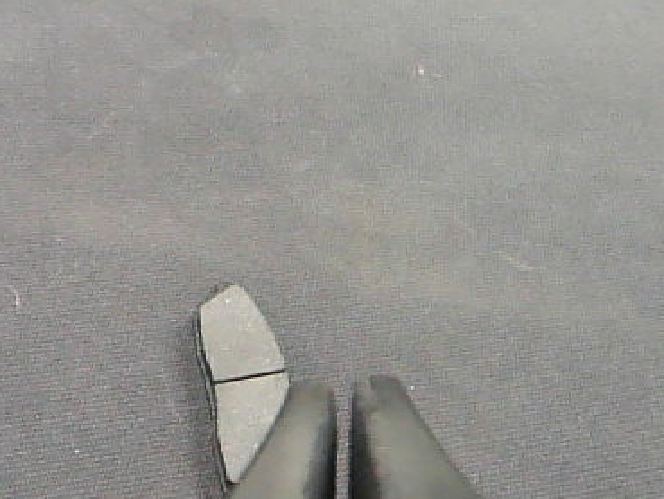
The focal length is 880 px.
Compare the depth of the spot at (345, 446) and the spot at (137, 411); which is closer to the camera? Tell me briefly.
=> Closer: the spot at (345, 446)
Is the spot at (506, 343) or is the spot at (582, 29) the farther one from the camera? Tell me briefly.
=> The spot at (582, 29) is further.
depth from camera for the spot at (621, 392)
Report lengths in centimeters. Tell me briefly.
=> Depth: 43.4 centimetres.
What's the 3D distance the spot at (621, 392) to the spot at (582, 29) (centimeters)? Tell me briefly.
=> The distance is about 29.0 centimetres.
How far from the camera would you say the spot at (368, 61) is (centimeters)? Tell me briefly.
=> 55.3 centimetres.
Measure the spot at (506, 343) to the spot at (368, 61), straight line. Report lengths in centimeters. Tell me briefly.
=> Around 21.0 centimetres, point to point.
